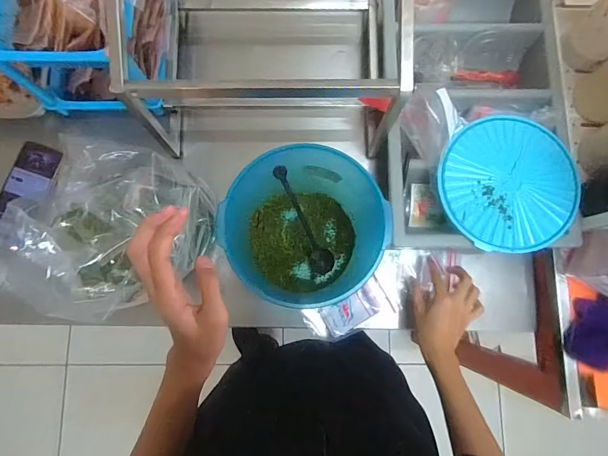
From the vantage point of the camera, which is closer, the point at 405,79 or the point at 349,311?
the point at 405,79

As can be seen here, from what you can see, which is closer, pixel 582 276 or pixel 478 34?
pixel 582 276

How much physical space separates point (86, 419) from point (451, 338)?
1.435m

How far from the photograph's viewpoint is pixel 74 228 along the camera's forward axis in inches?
21.72

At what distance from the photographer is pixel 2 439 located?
1.306 m

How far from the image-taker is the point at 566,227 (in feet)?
1.816

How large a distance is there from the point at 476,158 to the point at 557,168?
0.395 ft

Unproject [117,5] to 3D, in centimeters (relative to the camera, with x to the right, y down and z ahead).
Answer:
(-22.2, -26.4, 44.6)

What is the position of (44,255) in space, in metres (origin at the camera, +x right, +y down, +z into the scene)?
(-0.319, 0.034, 0.461)

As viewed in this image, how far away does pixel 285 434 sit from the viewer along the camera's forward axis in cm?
48.6

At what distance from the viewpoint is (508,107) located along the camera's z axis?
629 mm

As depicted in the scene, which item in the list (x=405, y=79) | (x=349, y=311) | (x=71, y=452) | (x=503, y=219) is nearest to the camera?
(x=405, y=79)

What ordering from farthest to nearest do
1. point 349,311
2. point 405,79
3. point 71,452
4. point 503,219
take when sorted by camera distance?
point 71,452, point 349,311, point 503,219, point 405,79

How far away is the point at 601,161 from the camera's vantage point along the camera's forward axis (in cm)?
59.2

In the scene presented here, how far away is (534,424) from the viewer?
1.448 metres

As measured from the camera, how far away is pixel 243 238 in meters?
0.583

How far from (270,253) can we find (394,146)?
26.1cm

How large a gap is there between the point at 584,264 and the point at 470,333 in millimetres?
631

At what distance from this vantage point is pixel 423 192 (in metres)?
0.629

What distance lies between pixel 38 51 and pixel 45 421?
1368 millimetres

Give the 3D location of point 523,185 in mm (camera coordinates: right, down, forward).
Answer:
(329, -64, 563)

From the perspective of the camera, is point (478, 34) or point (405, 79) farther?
point (478, 34)

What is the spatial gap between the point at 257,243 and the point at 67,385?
119.8 centimetres
